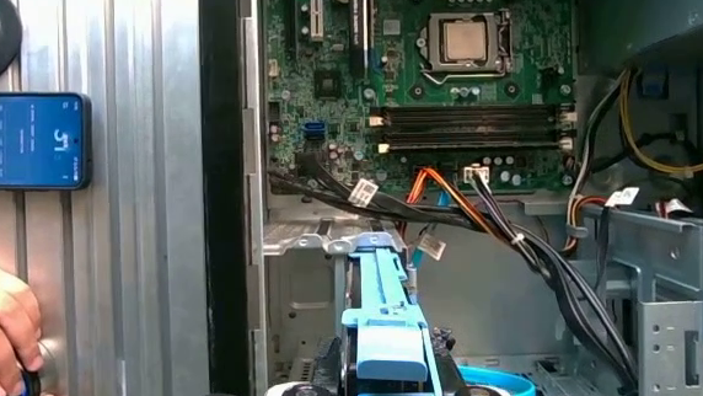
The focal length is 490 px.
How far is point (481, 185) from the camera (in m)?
0.35
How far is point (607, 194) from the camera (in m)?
0.40
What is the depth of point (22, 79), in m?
0.40
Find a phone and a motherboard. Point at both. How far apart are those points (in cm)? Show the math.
Phone: at (23, 142), depth: about 39.1 cm
Motherboard: at (419, 27), depth: about 38.6 cm
Difference across the image: about 33.3 cm
Depth difference = 39.1 - 38.6 = 0.5 cm
Distance = sqrt(difference across the image^2 + depth difference^2) = sqrt(33.3^2 + 0.5^2) = 33.3 cm
